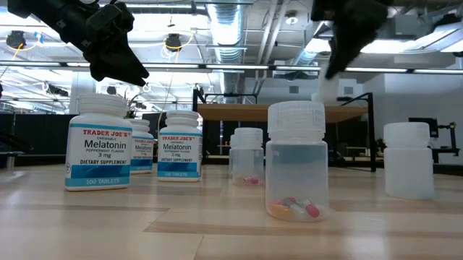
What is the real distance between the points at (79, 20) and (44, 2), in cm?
5.1
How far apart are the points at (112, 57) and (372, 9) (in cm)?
37.8
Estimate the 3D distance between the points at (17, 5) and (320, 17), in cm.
48.8
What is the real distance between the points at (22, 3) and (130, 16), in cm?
15.2
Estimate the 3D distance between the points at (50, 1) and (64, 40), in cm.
5.8
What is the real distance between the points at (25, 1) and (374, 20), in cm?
50.0
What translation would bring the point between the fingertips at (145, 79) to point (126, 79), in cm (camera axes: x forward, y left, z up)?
0.4, 3.5, 0.1
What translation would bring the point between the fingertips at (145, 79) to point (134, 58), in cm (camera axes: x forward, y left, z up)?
-3.3, 0.6, 2.7
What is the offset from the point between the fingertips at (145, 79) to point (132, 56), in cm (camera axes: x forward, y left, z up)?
-3.5, 0.9, 3.0
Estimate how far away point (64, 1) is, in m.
0.367
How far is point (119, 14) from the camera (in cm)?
33.8
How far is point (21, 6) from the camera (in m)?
0.361
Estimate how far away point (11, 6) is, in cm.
35.6
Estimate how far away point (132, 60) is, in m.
0.396
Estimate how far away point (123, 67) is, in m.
0.393
